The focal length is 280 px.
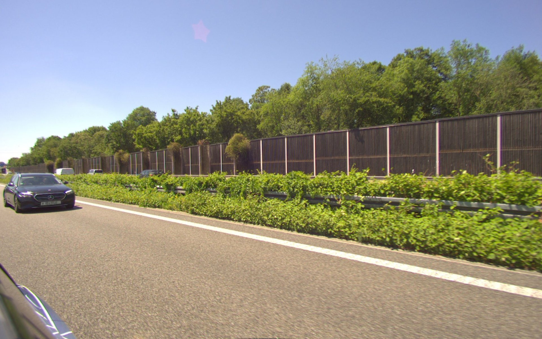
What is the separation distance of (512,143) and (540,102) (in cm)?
1265

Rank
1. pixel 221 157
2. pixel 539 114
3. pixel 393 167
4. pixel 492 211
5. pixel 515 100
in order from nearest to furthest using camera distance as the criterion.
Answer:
1. pixel 492 211
2. pixel 539 114
3. pixel 393 167
4. pixel 515 100
5. pixel 221 157

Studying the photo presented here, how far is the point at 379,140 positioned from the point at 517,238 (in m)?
23.5

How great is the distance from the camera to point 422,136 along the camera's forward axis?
24.4 m

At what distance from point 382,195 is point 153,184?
11187 mm

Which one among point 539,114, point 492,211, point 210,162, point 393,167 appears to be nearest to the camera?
point 492,211

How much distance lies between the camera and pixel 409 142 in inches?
985

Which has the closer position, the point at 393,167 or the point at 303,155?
the point at 393,167

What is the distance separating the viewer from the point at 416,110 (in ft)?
119

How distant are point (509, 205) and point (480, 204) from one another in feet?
1.51

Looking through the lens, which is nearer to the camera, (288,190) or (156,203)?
(288,190)

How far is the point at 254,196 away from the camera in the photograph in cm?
957

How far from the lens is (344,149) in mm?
29134

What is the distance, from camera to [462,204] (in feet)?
18.9

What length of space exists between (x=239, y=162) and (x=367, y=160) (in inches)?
691

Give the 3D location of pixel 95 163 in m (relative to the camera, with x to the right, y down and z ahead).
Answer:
(-47.74, -1.25, 78.48)

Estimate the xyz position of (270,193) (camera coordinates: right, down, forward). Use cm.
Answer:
(11, 78, 909)

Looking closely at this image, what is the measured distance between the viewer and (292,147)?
33497mm

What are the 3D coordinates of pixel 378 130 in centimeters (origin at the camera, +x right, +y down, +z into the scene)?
(1065, -354, 2673)

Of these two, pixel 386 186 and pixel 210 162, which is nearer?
pixel 386 186

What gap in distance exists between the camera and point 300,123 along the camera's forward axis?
123 feet

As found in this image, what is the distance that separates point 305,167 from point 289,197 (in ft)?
78.7

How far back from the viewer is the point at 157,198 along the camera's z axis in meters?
12.9
